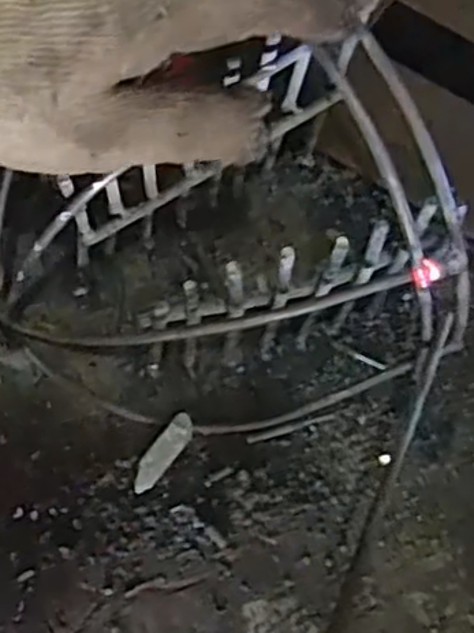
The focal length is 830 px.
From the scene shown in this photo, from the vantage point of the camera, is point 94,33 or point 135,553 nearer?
point 94,33

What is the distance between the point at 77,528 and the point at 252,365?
11.2 cm

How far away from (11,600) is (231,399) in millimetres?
133

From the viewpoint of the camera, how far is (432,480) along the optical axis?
40.3cm

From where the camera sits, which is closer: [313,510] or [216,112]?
[216,112]

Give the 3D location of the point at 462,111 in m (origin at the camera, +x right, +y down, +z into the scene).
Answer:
(0.121, -0.111, 0.455)

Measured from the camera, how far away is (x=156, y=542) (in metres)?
0.378

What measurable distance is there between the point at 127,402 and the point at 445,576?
0.164m

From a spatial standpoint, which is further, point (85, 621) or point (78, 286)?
point (78, 286)

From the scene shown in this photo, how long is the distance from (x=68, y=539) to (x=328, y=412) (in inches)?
5.28

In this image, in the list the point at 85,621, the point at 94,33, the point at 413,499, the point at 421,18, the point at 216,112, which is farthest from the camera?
the point at 421,18

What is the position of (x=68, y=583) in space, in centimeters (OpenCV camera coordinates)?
(-7.4, 11.6, 36.6)

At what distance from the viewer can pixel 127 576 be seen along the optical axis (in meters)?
0.371

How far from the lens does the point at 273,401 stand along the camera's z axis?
16.03 inches

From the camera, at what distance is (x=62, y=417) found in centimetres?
38.8

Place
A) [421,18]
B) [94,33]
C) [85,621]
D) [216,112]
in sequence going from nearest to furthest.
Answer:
[94,33] → [216,112] → [85,621] → [421,18]

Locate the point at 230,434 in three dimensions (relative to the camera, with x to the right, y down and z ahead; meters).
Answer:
(-0.004, 0.055, 0.395)

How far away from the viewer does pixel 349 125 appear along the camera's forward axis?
0.444 m

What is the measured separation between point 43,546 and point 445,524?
0.603ft

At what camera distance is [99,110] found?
264mm

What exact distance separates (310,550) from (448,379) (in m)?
0.108

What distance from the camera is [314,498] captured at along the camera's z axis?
0.395m

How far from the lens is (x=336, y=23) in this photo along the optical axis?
0.976 ft
